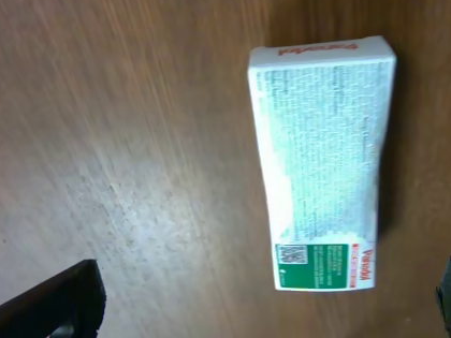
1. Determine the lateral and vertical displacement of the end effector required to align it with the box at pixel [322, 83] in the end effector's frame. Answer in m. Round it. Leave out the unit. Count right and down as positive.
(0.02, -0.04)
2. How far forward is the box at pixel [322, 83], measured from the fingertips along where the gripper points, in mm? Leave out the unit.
50
